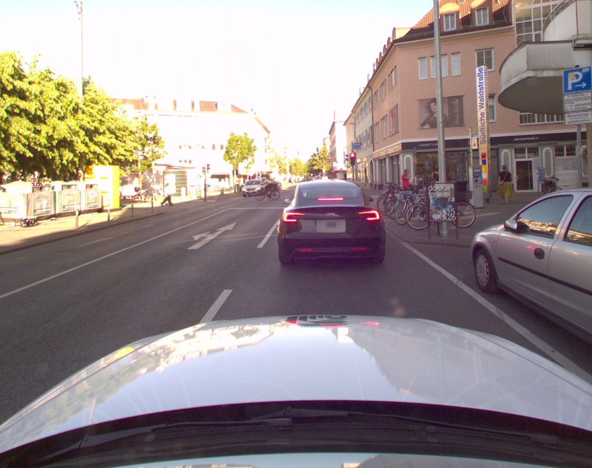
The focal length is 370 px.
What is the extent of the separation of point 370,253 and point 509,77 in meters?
6.96

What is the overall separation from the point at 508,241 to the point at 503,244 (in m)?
0.06

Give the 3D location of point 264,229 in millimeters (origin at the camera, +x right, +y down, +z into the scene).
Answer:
(-930, -172, 11152)

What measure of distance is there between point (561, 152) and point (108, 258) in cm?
3066

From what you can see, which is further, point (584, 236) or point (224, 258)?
point (224, 258)

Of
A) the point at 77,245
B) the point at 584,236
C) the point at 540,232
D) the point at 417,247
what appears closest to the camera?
the point at 584,236

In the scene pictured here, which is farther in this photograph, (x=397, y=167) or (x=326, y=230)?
(x=397, y=167)

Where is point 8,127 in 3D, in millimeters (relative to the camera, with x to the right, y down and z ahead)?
(-11095, -4115, 14389)

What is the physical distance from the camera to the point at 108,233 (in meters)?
12.6

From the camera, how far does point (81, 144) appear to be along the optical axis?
17647 millimetres

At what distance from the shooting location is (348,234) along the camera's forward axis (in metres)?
5.87

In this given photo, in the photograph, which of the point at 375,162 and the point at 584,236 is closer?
the point at 584,236

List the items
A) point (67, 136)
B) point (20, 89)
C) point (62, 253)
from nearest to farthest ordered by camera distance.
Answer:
point (62, 253), point (20, 89), point (67, 136)

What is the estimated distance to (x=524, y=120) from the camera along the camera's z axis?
75.6 ft

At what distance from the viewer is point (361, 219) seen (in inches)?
230

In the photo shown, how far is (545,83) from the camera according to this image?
8808 millimetres

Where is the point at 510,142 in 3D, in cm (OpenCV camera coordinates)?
(1431, -597, 2348)

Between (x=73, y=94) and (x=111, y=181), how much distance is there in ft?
15.4

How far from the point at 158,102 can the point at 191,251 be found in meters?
79.3

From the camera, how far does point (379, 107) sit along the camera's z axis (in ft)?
111

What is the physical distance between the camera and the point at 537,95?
34.0ft

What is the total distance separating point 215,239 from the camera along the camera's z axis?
31.5 ft

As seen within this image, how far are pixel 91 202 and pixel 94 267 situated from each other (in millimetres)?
12945
